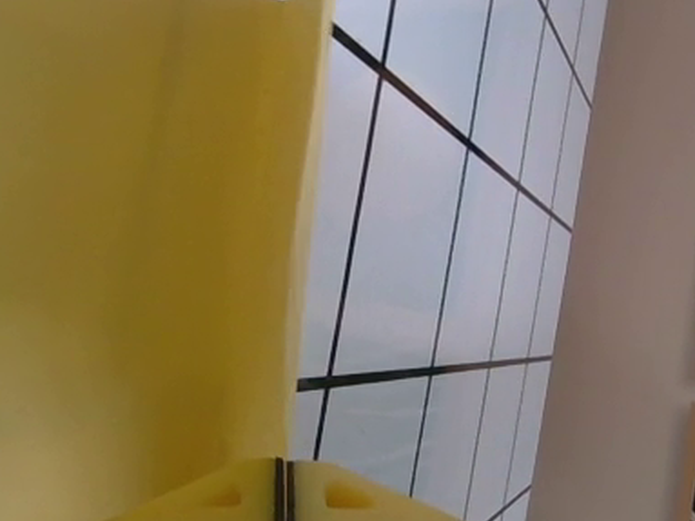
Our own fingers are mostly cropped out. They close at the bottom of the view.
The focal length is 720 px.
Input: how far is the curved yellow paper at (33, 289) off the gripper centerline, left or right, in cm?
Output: left by 4 cm
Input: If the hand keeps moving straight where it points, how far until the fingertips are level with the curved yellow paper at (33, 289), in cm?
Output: 4 cm
